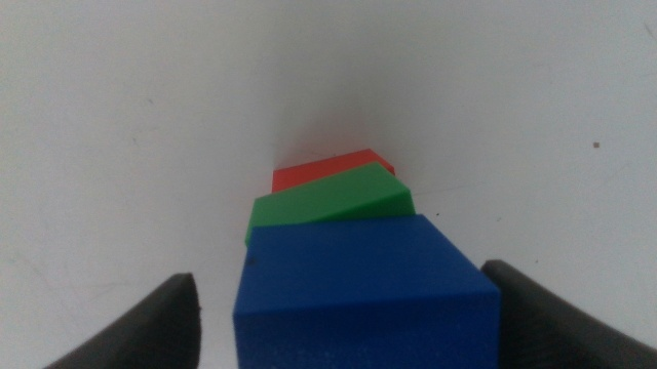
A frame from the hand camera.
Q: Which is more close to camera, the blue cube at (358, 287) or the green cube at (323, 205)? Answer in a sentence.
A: Of the two, the blue cube at (358, 287) and the green cube at (323, 205), the one nearest the camera is the blue cube.
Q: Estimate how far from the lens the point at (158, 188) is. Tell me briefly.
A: The point at (158, 188) sits 21.4 centimetres from the camera.
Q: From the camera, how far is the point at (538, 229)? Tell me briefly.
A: The depth of the point at (538, 229) is 23.7 centimetres.
